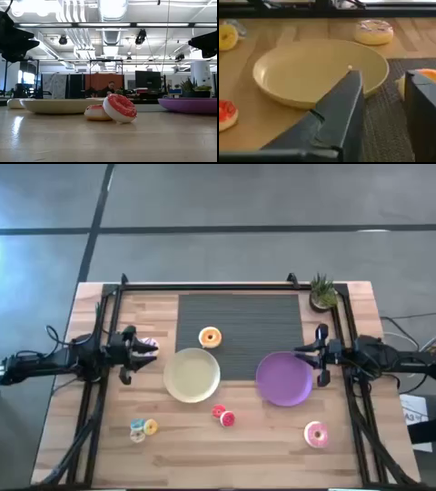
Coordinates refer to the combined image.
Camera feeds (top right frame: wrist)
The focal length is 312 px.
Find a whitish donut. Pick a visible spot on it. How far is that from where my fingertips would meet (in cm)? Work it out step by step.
Where the fingertips would meet: at (390, 89), depth ≈ 10.9 cm
Whitish donut: at (374, 31), depth ≈ 62.6 cm
Ahead = object depth − fingertip depth = 62.6 − 10.9 = 51.7 cm
Right of the fingertips ≈ 1.8 cm
Down from the fingertips ≈ -2.9 cm
Total distance = √(ahead² + right² + down²) = √(51.7² + 1.8² + (-2.9)²) = 51.8 cm
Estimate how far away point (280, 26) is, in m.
0.689
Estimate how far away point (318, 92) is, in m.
0.432
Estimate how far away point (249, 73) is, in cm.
48.7
